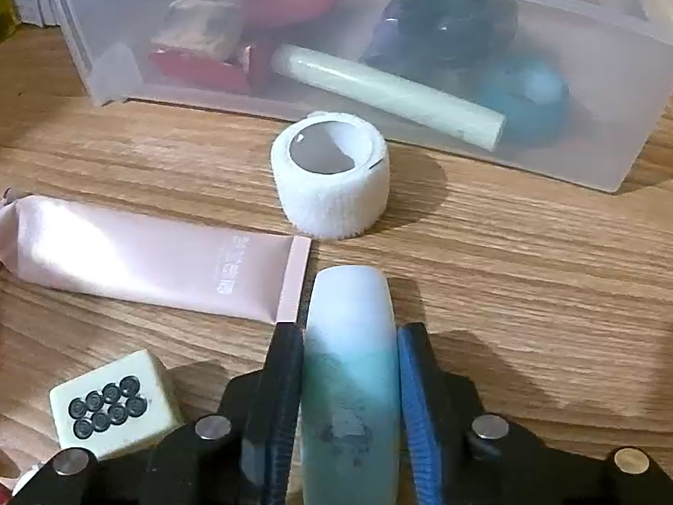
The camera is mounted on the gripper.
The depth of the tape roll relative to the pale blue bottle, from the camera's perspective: farther.
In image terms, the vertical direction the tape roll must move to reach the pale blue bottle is down.
